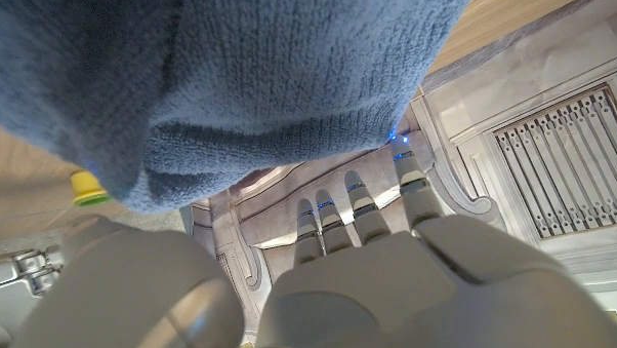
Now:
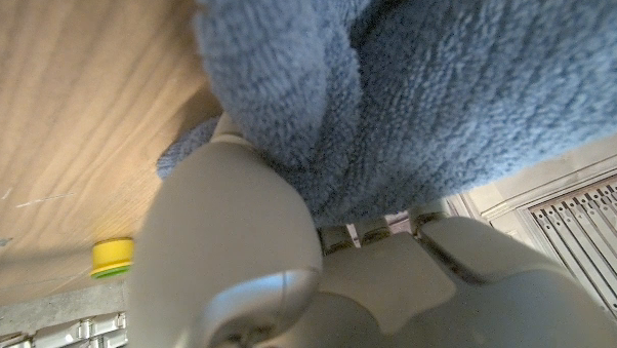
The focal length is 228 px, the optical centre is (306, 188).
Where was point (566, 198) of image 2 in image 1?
[528, 120]
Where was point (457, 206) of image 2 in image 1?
[429, 134]
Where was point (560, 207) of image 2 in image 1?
[521, 129]
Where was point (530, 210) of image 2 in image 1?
[495, 134]
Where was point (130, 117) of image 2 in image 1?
hidden
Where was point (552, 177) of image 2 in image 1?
[520, 99]
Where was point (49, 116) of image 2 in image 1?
out of view
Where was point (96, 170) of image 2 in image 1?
hidden
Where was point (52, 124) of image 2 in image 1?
out of view
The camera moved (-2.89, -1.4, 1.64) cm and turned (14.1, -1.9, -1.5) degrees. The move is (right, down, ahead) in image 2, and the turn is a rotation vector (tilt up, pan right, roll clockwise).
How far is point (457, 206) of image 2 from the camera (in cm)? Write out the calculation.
Same point in image 1: (429, 134)
Lens distortion: small
With the camera's turn undone = (429, 134) rotated by (-14.1, 1.9, 1.5) degrees = (436, 194)
Disparity in x = 436 - 457 = -21 px
Pixels from centre = 436 - 306 = 130 px
Depth = (focal length * move right - pixels from centre * move ahead) / disparity = (228 * (-2.89) - 130 * 1.64) / (-21) = (-658.92 - 213.2) / (-21) = -872.12 / (-21) = 41.5 cm
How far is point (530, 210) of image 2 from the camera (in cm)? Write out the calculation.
Same point in image 1: (495, 134)
Lens distortion: small
With the camera's turn undone = (495, 134) rotated by (-14.1, 1.9, 1.5) degrees = (504, 195)
Disparity in x = 504 - 530 = -26 px
Pixels from centre = 504 - 306 = 198 px
Depth = (focal length * move right - pixels from centre * move ahead) / disparity = (228 * (-2.89) - 198 * 1.64) / (-26) = (-658.92 - 324.72) / (-26) = -983.64 / (-26) = 37.8 cm
